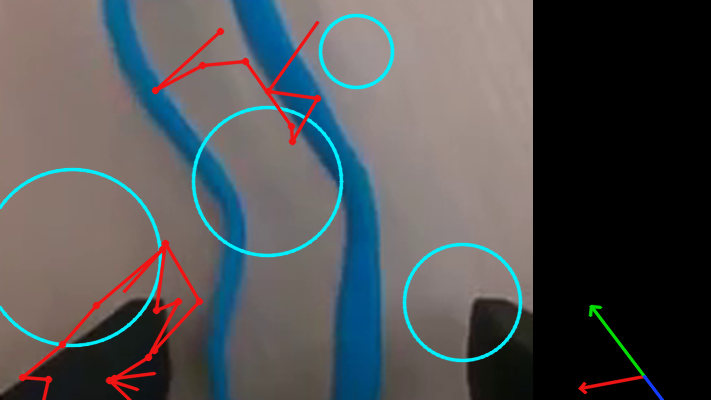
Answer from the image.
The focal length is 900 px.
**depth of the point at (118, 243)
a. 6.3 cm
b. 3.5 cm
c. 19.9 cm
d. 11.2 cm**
d.

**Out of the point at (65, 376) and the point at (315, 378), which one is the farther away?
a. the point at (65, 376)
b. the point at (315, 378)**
b.

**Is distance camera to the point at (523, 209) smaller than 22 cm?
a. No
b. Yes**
b.

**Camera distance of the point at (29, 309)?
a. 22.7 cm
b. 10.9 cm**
b.

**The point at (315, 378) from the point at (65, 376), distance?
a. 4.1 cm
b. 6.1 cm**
a.

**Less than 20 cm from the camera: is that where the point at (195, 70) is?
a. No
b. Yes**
b.

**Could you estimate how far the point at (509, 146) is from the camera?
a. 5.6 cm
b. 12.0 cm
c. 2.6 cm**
b.

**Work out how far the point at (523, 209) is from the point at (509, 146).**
0.9 cm

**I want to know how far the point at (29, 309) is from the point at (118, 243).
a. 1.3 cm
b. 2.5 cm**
a.

